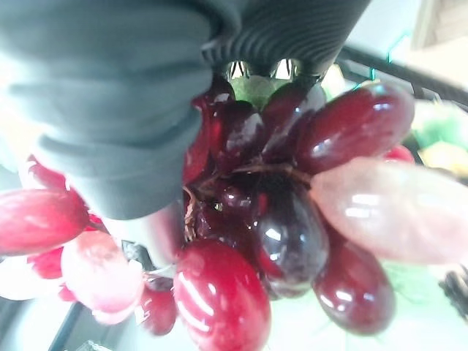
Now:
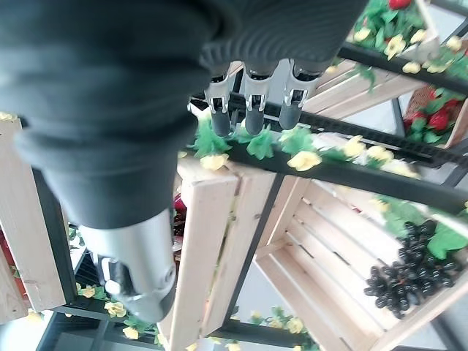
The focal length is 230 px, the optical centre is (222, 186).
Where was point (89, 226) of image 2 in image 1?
on the gripper
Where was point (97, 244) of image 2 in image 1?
on the gripper
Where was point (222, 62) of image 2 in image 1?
on the gripper
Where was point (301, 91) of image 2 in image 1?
moved
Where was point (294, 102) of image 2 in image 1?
moved
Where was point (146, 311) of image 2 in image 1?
moved
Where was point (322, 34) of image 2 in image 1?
on the gripper
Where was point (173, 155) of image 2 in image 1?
on the gripper
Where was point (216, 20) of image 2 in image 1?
on the gripper
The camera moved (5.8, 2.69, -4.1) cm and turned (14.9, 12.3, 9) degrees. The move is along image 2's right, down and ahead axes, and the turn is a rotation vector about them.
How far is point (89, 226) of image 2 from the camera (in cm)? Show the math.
Same point in image 1: it moves with the camera, so can't triangulate
Estimated depth ≈ 6.6 cm
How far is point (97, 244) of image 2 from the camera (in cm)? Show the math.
Same point in image 1: it moves with the camera, so can't triangulate
Estimated depth ≈ 7.0 cm
